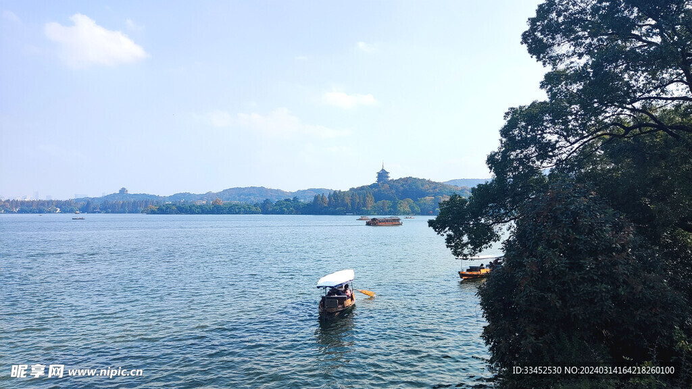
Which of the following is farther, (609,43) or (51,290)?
(51,290)

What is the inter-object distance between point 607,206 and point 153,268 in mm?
52530

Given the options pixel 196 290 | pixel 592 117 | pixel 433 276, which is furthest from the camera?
pixel 433 276

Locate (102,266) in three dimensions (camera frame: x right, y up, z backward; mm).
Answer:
(-34071, -10065, -53031)

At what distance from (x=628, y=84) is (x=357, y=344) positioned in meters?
19.8

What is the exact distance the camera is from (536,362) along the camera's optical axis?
14242 millimetres

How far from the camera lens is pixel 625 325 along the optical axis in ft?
43.4

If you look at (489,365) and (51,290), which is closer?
(489,365)

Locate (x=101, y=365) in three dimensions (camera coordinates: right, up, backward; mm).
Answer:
(-12931, -9043, -20016)

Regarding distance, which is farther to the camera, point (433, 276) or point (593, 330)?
point (433, 276)

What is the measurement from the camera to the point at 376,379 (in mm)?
18656

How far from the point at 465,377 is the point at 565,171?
12.1 m

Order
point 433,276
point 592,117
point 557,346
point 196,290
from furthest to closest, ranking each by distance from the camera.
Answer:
1. point 433,276
2. point 196,290
3. point 592,117
4. point 557,346

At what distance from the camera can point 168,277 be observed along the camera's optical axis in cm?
4522

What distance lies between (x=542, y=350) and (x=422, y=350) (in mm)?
9594

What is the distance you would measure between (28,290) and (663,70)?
52624mm

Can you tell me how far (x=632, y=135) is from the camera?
1911 cm

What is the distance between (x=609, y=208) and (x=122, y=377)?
2351 cm

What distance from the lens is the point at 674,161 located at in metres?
16.0

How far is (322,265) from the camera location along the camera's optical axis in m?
55.1

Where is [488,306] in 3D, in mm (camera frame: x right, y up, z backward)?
(6196, -4878, -16438)

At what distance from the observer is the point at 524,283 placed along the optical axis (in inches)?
543

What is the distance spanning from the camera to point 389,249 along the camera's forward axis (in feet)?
255
